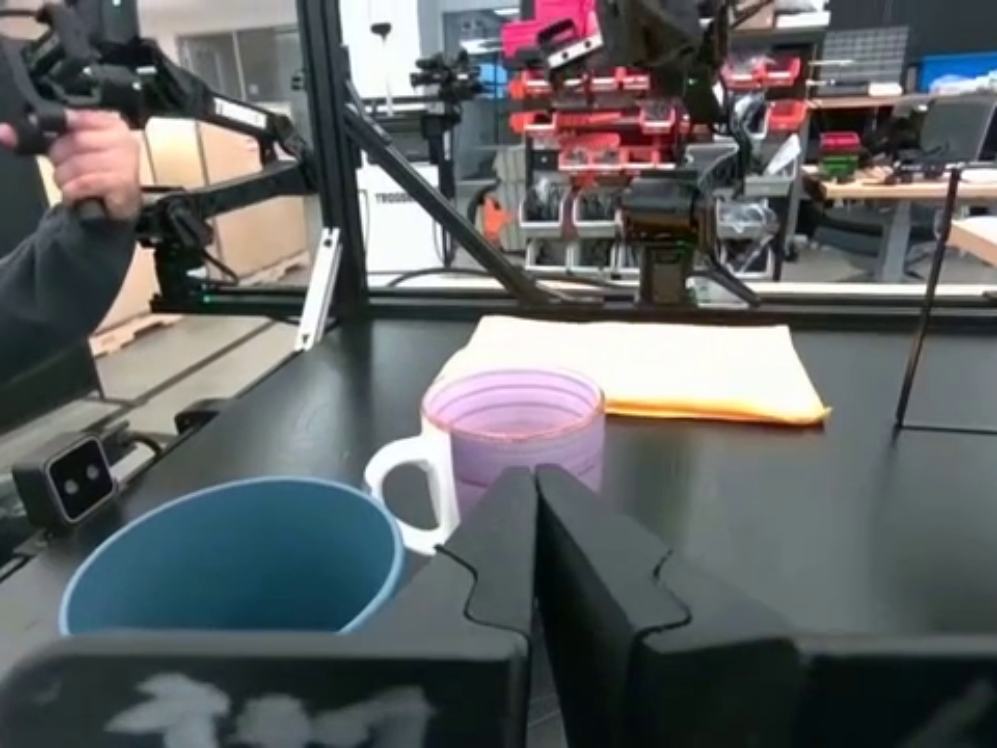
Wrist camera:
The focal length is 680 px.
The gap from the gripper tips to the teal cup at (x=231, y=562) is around 13.9 cm.
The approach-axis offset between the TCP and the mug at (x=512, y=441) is 15.7 cm.
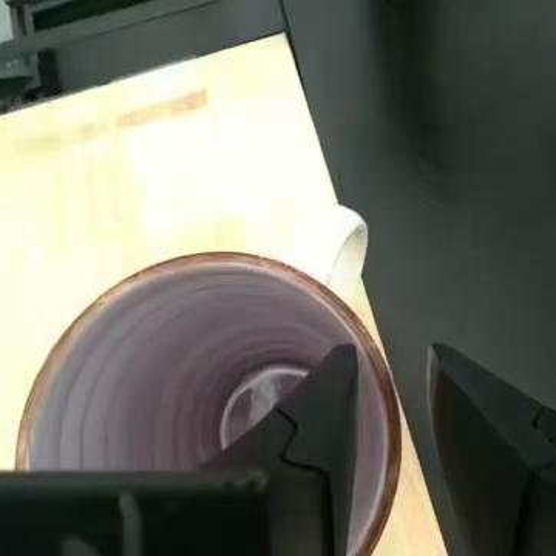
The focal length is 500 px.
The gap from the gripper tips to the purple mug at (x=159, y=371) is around 7.3 cm.
